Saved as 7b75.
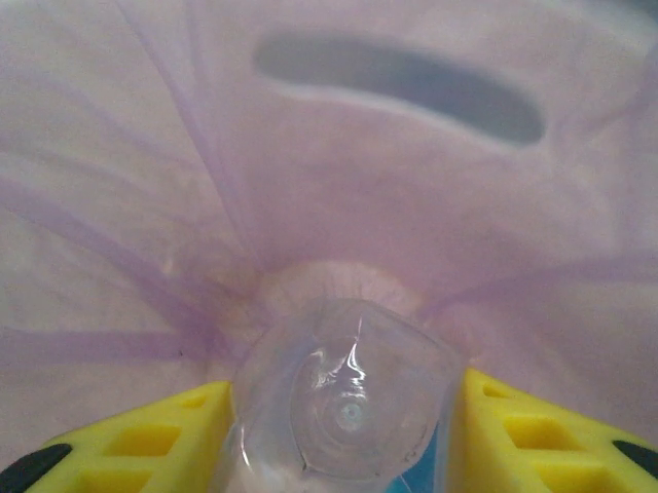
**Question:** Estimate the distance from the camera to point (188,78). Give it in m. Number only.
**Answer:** 0.119

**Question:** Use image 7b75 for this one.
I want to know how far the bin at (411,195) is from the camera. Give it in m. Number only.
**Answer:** 0.189

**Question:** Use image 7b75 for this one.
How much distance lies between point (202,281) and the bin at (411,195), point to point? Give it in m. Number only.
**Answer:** 0.157

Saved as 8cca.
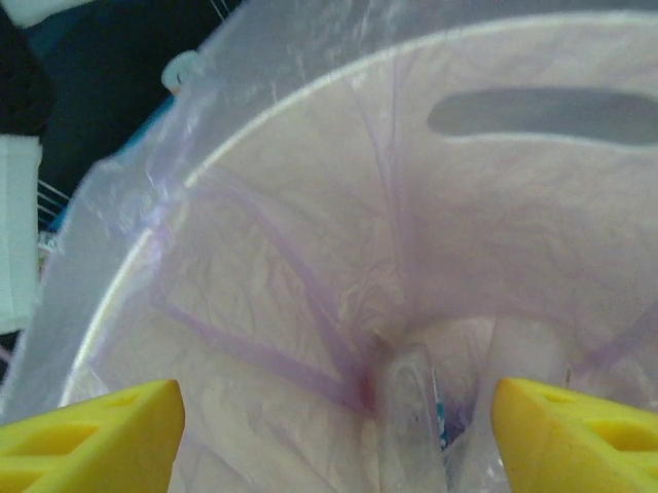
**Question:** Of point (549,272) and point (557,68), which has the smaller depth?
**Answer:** point (557,68)

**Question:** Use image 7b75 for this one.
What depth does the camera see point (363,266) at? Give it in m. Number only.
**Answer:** 0.342

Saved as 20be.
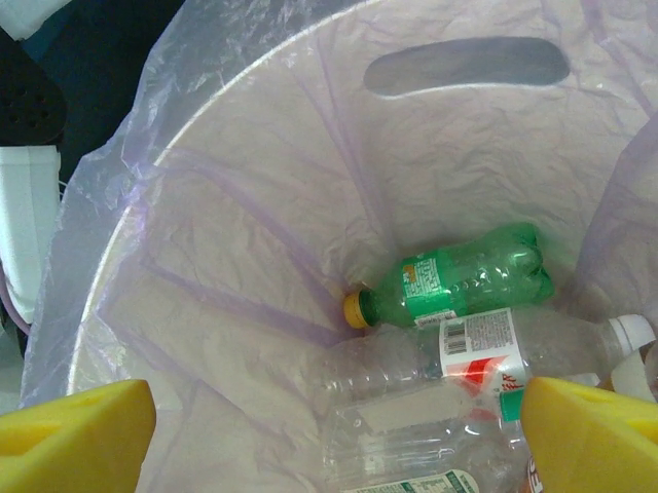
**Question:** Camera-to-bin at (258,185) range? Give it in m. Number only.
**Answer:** 0.228

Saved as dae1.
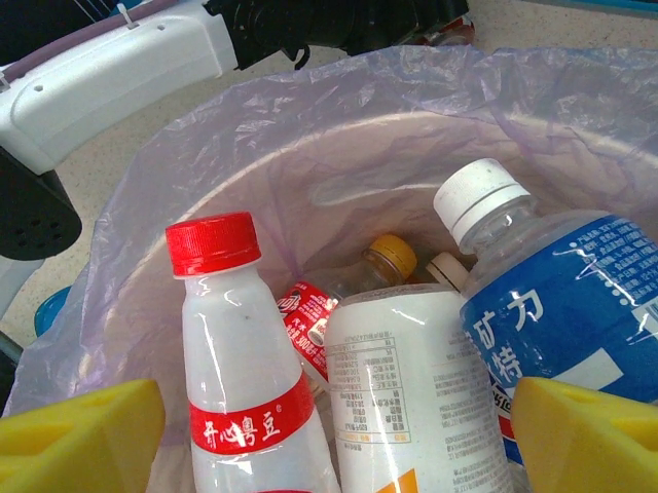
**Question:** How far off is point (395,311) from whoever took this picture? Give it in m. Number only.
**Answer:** 0.153

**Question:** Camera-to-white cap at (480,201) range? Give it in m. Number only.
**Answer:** 0.153

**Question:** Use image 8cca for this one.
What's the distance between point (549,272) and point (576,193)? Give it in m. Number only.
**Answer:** 0.085

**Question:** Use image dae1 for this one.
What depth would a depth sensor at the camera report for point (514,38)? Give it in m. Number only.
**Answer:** 0.503

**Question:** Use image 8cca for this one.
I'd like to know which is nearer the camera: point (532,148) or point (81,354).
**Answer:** point (81,354)

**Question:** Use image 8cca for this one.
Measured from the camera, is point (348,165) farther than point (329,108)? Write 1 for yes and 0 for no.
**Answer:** 1

